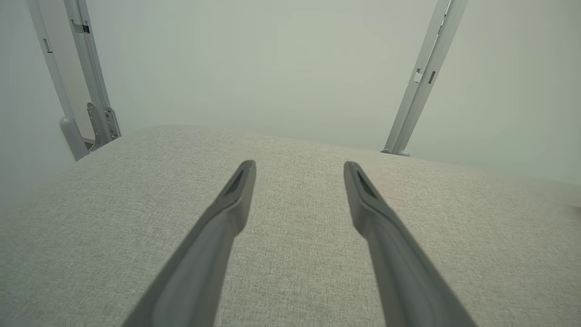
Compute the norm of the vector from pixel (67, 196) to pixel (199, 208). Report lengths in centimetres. Approximately 16.4 cm.
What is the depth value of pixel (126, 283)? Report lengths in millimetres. Approximately 176 mm.
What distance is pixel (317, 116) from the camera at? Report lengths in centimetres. Approximately 71.0 cm.
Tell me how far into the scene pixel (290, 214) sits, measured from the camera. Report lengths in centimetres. Approximately 25.8 cm.
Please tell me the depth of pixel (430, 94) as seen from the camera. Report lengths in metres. Approximately 0.652 m.
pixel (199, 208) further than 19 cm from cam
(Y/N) Y.
